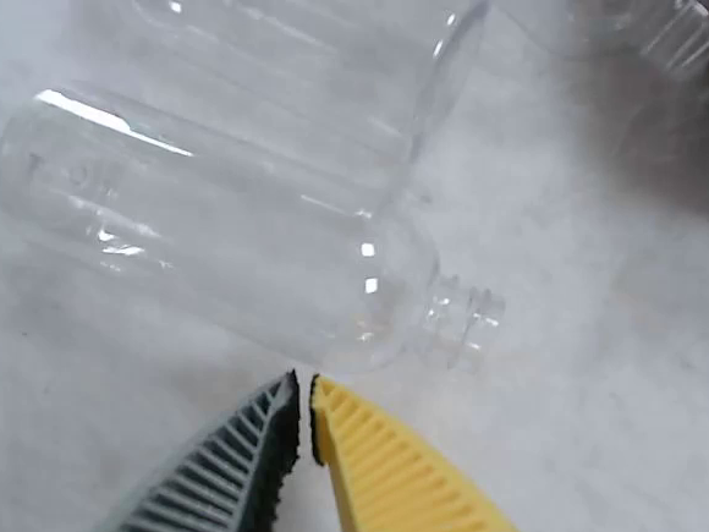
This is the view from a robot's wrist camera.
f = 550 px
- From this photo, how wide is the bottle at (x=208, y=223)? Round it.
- 5 cm
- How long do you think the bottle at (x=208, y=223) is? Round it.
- 15 cm
